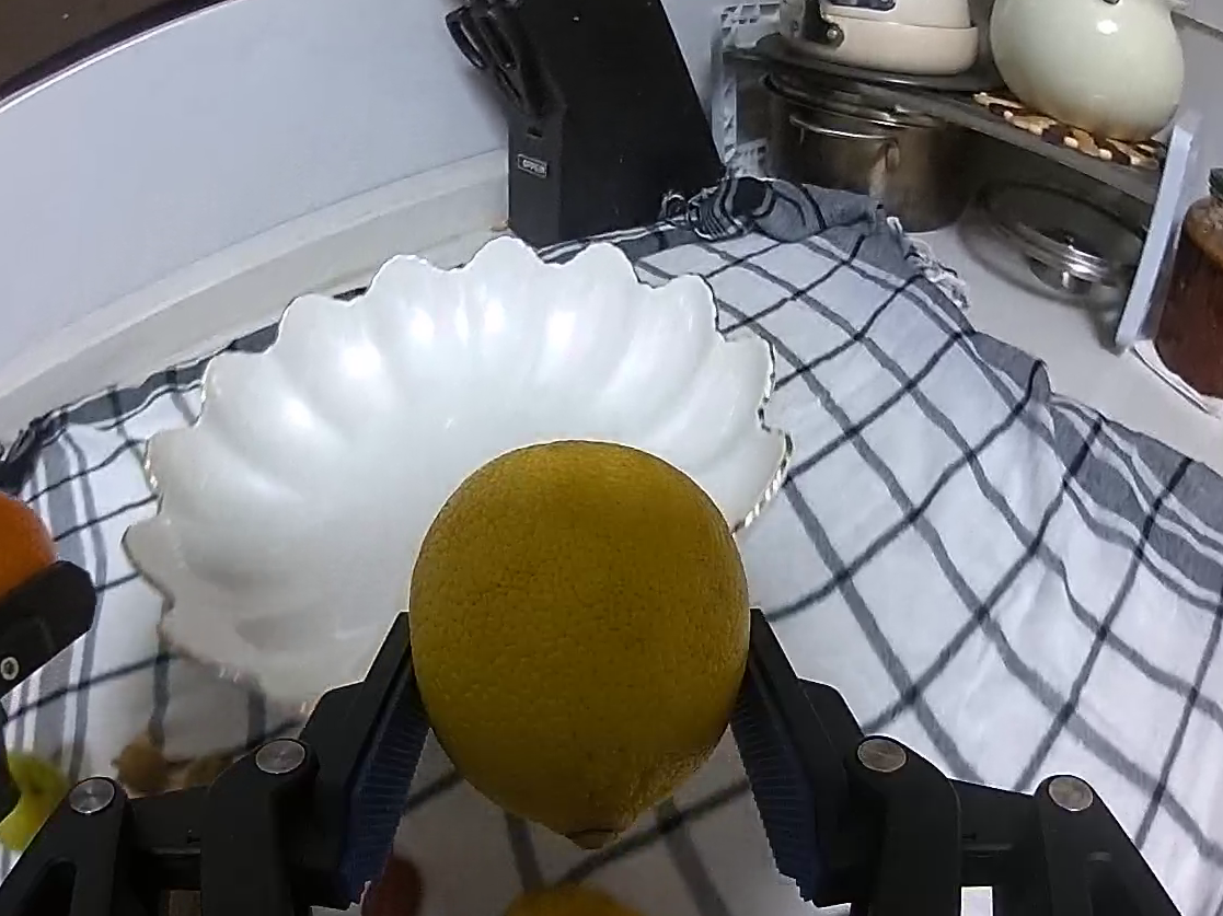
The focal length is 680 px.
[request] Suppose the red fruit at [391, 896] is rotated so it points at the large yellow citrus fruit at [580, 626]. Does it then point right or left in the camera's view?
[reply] right
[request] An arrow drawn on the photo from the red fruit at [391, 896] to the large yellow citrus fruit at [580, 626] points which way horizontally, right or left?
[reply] right
